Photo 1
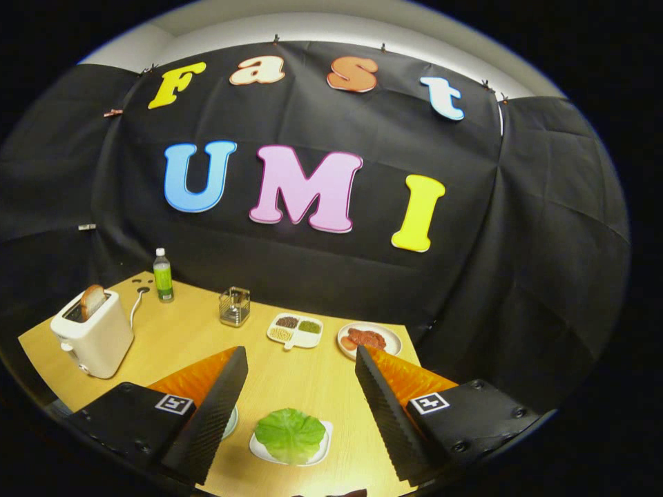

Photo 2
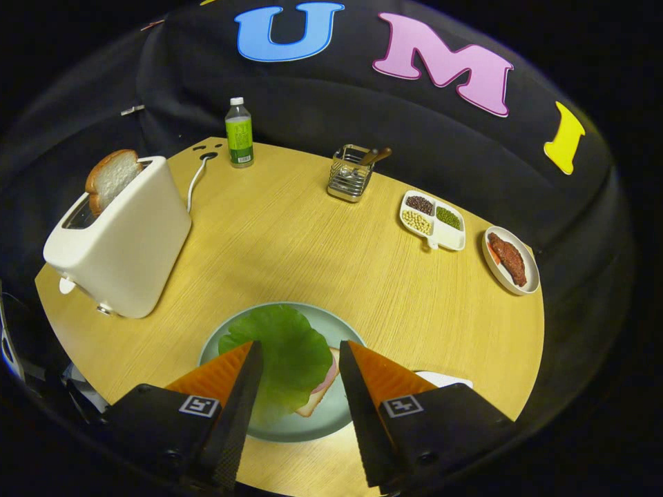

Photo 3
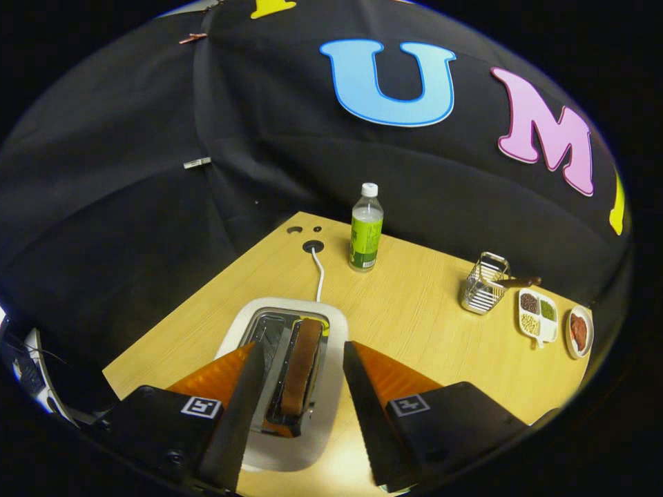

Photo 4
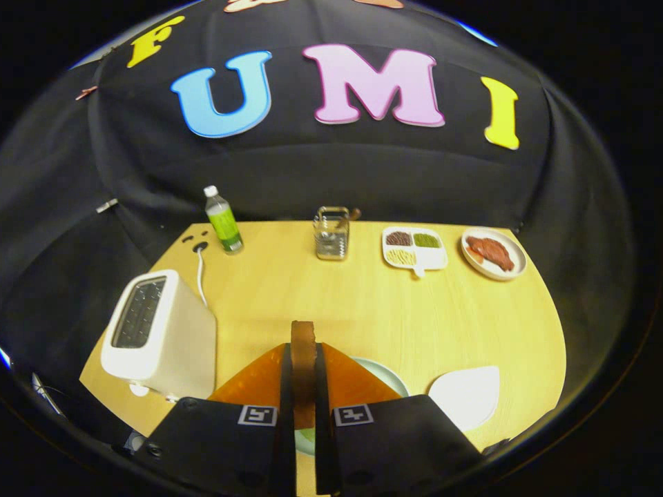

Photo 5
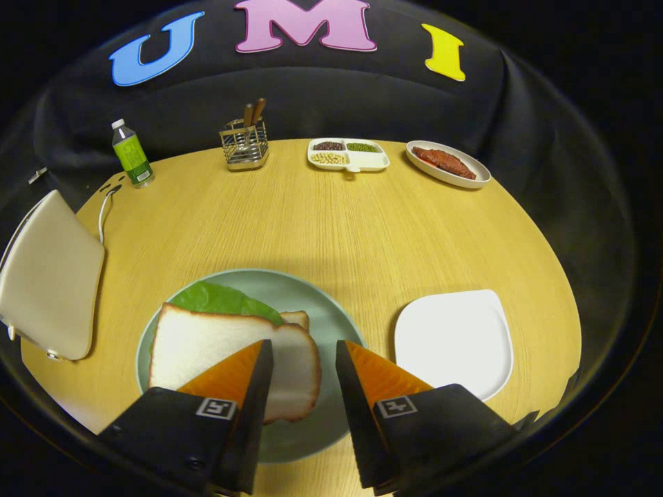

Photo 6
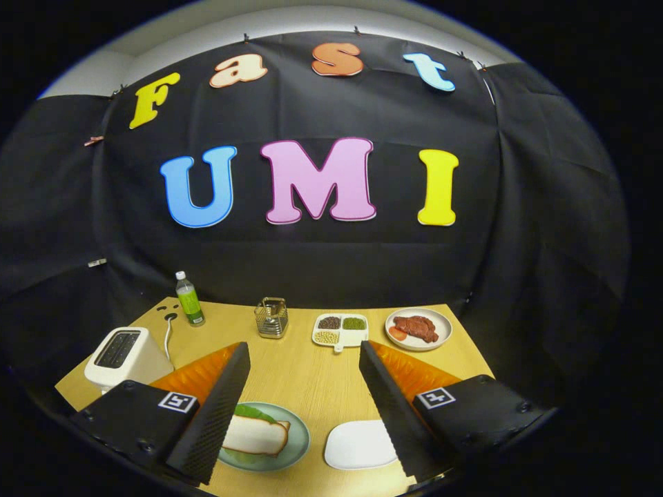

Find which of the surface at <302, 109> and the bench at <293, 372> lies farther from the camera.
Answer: The surface at <302, 109>
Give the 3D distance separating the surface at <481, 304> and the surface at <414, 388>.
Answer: 98.9 centimetres
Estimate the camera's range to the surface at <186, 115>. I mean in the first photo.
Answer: 64.5 centimetres
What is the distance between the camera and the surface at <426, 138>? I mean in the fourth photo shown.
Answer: 52.3 centimetres
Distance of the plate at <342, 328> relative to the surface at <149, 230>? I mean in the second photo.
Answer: 29.2 centimetres
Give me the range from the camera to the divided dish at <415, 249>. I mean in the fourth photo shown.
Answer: 52.8 centimetres
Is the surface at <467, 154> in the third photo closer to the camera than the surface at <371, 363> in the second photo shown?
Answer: No
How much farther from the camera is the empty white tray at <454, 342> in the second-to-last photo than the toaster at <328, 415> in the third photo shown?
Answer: 4.4 centimetres
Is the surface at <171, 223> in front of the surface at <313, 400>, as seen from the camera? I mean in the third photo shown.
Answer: No
